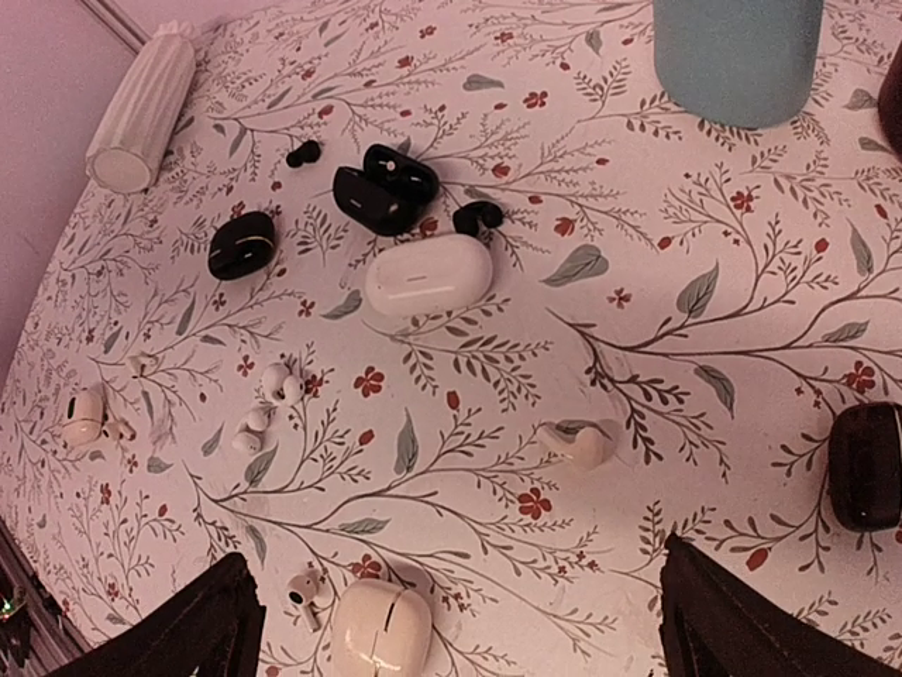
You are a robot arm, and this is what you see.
Of the two objects the white pebble charging case @ (430, 275) and the translucent bud @ (578, 444), the closer one to the fingertips is the translucent bud.
Carrying the open black case @ (384, 188) to the translucent bud @ (578, 444) means a horizontal move to the right in the frame.
In image terms, the vertical direction the translucent bud @ (578, 444) must move to reach the shut black case @ (241, 244) is up.
the on-screen vertical direction for getting the stemmed white earbud @ (303, 594) to the shut black case @ (241, 244) is up
To reach the white pebble charging case @ (430, 275), the shut black case @ (241, 244) would have to move horizontally in the image, toward the right.
To reach the horizontal middle of the picture, the stemmed white earbud @ (303, 594) must slide right.
In terms of distance from the viewer, the translucent bud @ (578, 444) is, compared with the shut black case @ (241, 244), closer.
